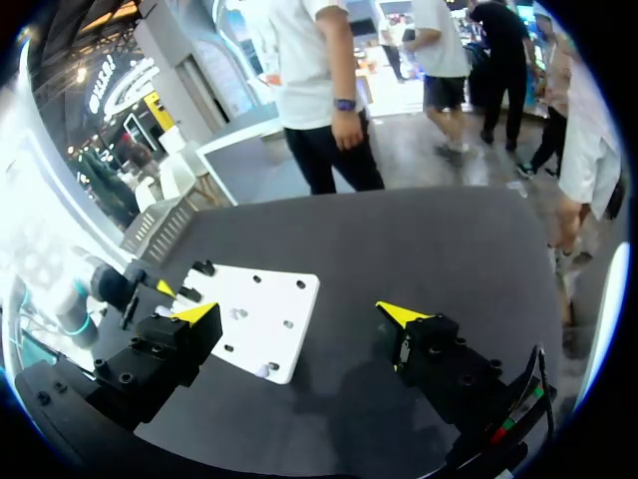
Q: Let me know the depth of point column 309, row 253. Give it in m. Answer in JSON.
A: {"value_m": 0.340}
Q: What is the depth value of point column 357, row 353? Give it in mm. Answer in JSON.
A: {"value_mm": 211}
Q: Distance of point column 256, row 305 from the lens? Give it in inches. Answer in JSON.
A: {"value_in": 11.9}
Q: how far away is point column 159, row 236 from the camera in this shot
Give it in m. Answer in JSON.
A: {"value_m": 0.485}
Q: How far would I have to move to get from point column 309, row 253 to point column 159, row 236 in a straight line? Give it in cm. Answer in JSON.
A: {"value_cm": 43.9}
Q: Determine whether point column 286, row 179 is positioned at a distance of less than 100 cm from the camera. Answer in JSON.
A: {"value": false}
